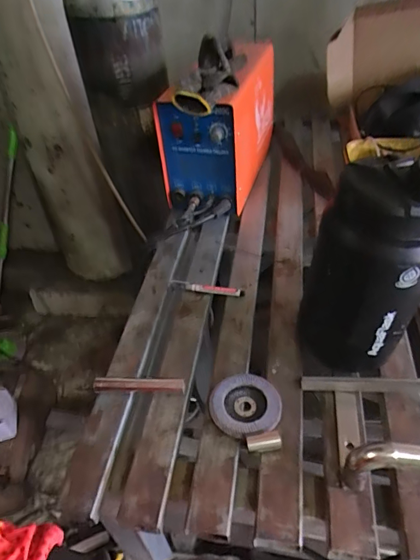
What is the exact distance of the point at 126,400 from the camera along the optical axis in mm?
579

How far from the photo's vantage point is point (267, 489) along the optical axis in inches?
18.74

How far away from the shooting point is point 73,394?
145.3 centimetres

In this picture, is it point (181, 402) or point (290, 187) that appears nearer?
point (181, 402)

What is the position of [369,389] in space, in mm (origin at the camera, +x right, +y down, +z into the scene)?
(206, 140, 551)

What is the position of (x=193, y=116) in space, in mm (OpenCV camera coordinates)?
(-27, -278, 726)

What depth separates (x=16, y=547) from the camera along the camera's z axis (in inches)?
11.79

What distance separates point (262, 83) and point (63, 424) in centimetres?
104.3

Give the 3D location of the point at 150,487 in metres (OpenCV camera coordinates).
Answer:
(-0.068, 0.237, 0.489)

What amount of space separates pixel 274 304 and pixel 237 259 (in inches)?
4.58

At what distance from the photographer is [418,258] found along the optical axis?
44.0cm

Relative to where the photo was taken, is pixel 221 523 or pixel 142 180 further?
pixel 142 180

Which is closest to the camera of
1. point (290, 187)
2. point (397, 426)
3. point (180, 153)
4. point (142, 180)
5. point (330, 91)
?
point (397, 426)

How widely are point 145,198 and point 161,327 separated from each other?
0.72 m

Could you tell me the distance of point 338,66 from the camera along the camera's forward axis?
39.85 inches

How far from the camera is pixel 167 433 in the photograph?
0.53 metres

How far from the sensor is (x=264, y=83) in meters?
0.89

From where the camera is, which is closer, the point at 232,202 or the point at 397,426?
the point at 397,426

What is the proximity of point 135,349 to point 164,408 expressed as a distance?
103mm

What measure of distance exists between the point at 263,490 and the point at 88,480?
20.5 cm

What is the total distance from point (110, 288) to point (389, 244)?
1.37 metres

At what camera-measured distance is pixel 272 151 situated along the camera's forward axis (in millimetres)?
1047

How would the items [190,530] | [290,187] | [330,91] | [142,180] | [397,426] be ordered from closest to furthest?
[190,530] → [397,426] → [290,187] → [330,91] → [142,180]
